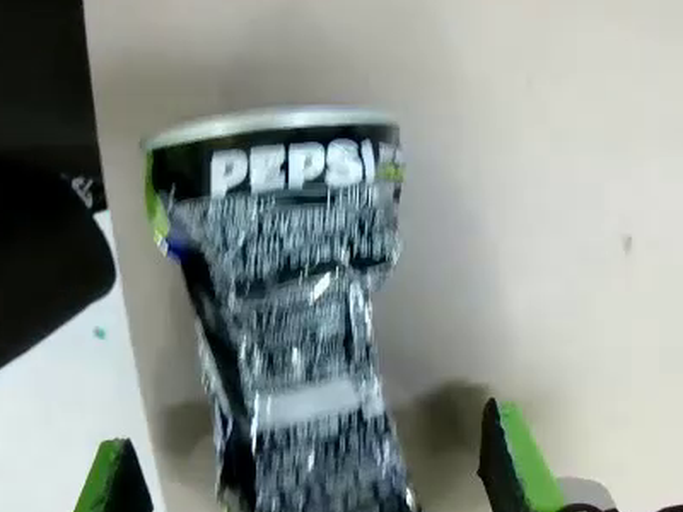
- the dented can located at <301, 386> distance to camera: 11.0 cm
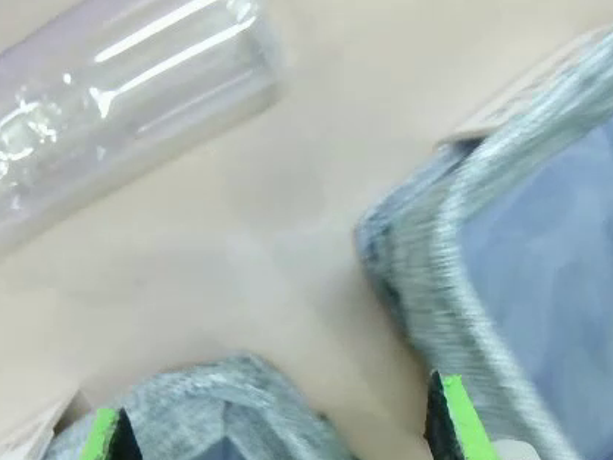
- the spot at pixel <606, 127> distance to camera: 27.0 cm
